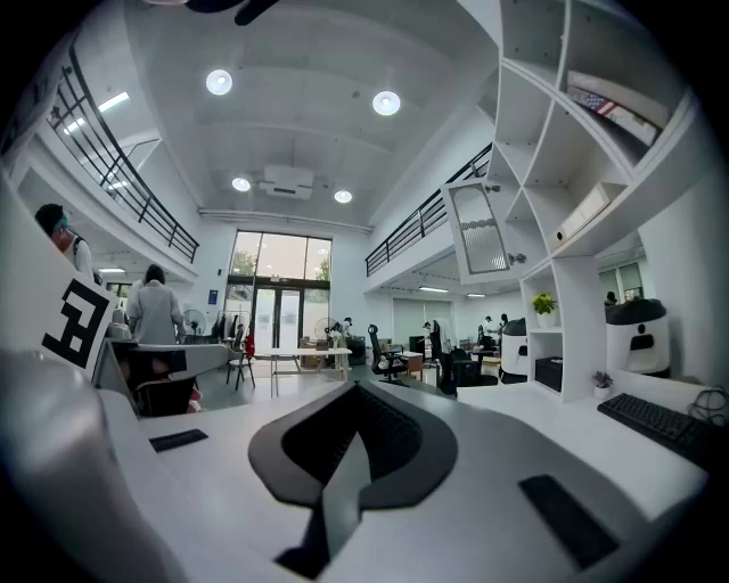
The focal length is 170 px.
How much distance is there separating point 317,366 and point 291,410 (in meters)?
4.917

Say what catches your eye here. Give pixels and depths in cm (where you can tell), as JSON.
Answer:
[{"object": "cabinet door", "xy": [478, 231], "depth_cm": 77.9}, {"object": "potted plant", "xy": [546, 304]}]

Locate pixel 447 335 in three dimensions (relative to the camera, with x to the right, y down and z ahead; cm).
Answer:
(99.6, 43.9, 181.5)

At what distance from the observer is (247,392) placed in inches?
89.66

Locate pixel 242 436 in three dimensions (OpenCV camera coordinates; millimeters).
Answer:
(-45, 54, 47)

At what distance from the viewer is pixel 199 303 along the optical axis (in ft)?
13.167

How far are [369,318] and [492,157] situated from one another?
212.96 inches

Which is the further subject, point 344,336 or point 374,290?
point 374,290

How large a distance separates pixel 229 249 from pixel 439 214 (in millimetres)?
5898

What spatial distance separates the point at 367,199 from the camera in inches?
203.70

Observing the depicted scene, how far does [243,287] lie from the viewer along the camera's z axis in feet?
15.818

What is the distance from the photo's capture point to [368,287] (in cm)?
574.8

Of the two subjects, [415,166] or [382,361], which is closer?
[382,361]

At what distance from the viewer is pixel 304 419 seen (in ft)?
0.210

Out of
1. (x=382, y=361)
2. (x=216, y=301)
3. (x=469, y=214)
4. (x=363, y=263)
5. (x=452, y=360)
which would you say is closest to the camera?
(x=469, y=214)

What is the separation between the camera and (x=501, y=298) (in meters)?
4.779

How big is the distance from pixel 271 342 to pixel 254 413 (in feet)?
18.699

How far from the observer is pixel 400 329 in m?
5.990
